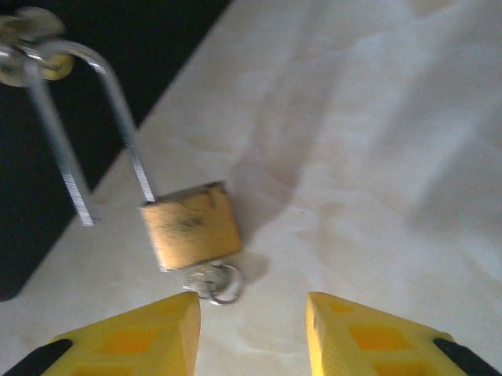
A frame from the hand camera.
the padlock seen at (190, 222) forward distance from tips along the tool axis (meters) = 0.02
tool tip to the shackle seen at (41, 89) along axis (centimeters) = 2
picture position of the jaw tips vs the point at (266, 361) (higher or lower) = higher
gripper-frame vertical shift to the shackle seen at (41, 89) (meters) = 0.06 up
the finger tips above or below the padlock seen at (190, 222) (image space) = below
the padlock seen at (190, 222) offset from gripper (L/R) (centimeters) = 2 left
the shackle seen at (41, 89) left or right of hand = left
